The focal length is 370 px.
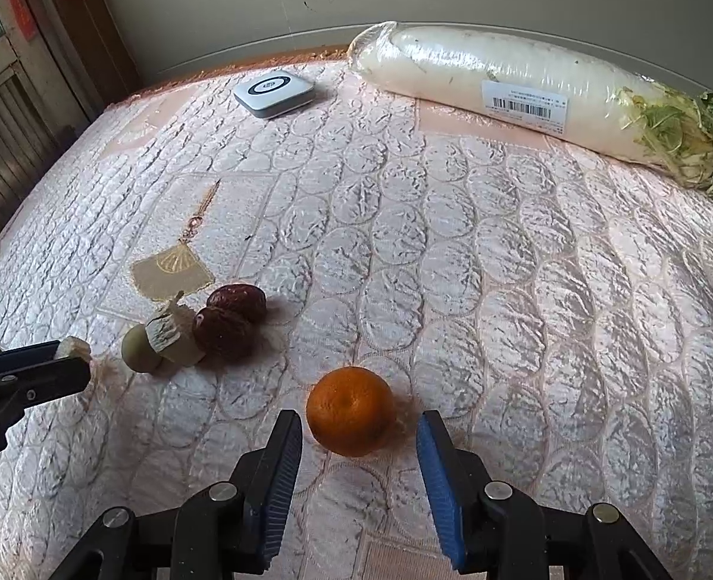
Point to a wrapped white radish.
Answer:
[529,91]

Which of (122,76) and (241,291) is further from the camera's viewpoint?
(122,76)

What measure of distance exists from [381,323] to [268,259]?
0.075m

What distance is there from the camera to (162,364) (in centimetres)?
16.7

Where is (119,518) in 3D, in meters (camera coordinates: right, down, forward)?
(-0.053, 0.049, 0.057)

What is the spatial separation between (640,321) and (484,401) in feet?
0.308

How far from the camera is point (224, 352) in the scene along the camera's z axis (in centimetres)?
15.5

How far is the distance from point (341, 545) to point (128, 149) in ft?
1.404

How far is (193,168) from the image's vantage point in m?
0.272

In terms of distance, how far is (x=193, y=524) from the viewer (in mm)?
59

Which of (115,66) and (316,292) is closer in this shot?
(316,292)

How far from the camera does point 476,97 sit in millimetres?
228

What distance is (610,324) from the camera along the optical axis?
0.468 ft

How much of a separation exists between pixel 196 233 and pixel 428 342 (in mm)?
164

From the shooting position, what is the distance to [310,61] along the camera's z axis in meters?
0.384

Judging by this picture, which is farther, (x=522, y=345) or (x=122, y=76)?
(x=122, y=76)

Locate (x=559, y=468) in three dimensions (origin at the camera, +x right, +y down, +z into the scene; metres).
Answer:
(0.079, 0.066, 0.113)

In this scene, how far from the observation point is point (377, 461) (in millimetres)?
128
